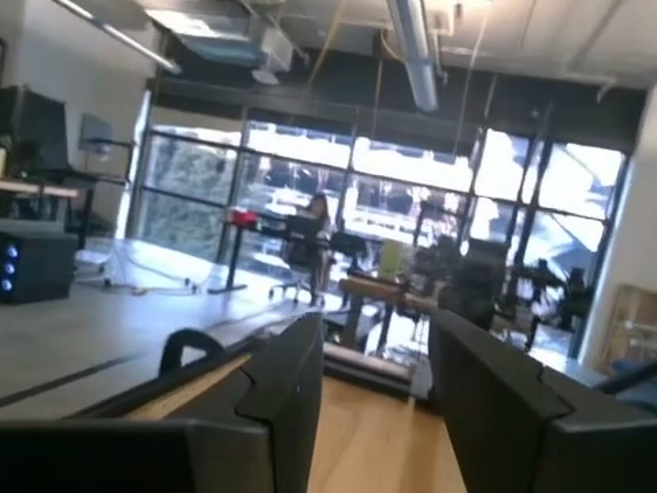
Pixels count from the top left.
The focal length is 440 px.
Question: closest to cam between point 19,278 and point 372,282? Reply in plain English.
Answer: It looks like point 372,282 is nearer.

Question: Give me the range from the camera to point 11,321. Reply in plain English.
Answer: 2.95 meters, roughly.

Question: Which object, point 341,422 or point 303,55, has more distance to the camera? Reply in plain English.
Answer: Point 303,55, by depth.

Question: What distance is point 282,389 from the camera at? Reply in plain English.
Answer: Depth: 0.07 meters.

